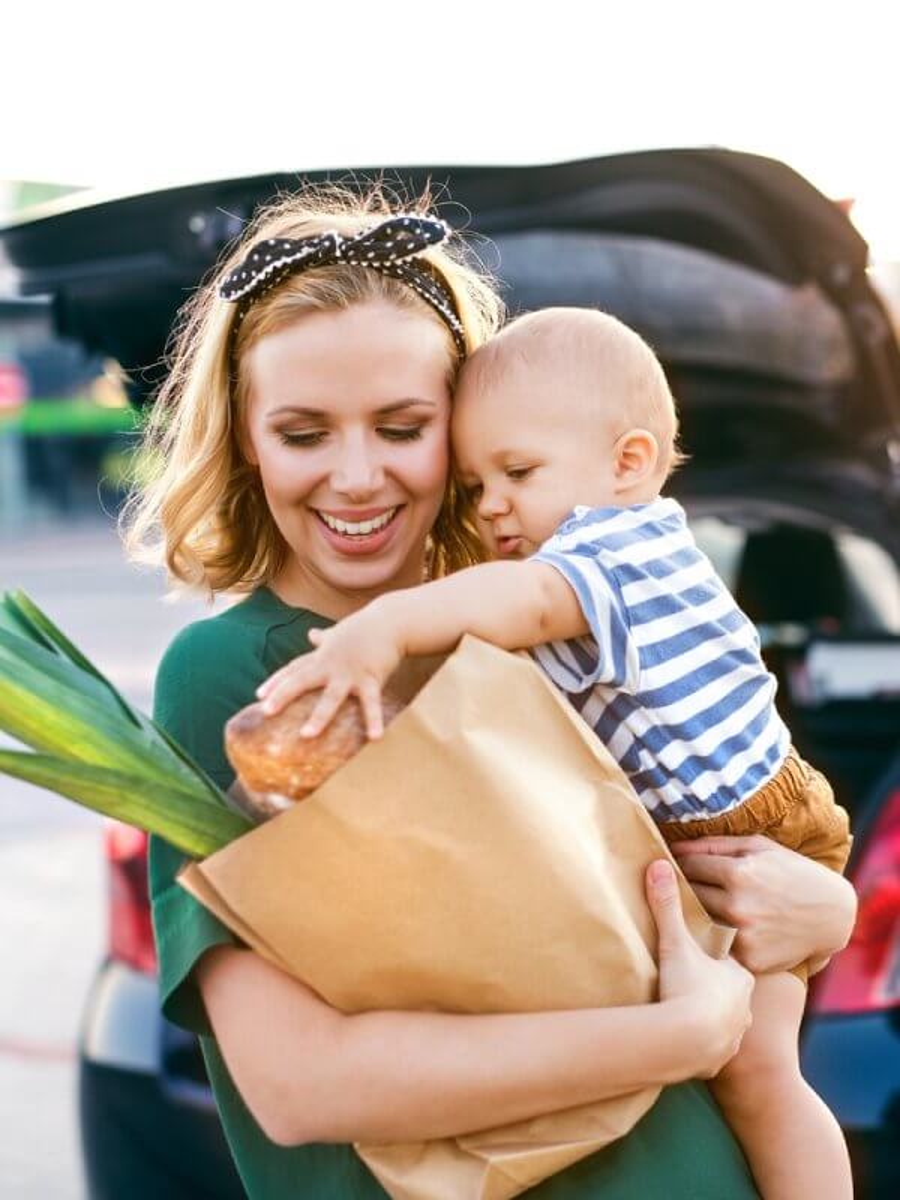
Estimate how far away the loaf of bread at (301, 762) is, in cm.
119.8
